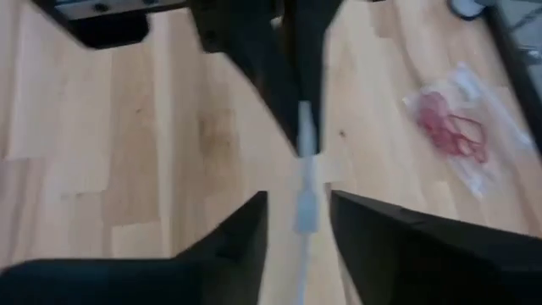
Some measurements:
Quick one: depth of the point at [502, 130] (cm)? Round it.
=> 41 cm.
Quick one: depth of the point at [181, 23] (cm)? Round it.
=> 34 cm.
Quick one: depth of the point at [406, 19] (cm)? Round it.
=> 43 cm.
Quick one: depth of the point at [224, 133] (cm)? Round it.
=> 31 cm.
Quick one: depth of the point at [346, 65] (cm)? Round it.
=> 38 cm.
Quick one: depth of the point at [470, 19] (cm)? Round it.
=> 46 cm.
What's the camera depth reading for the point at [118, 106] (cm)? Round it.
=> 29 cm.
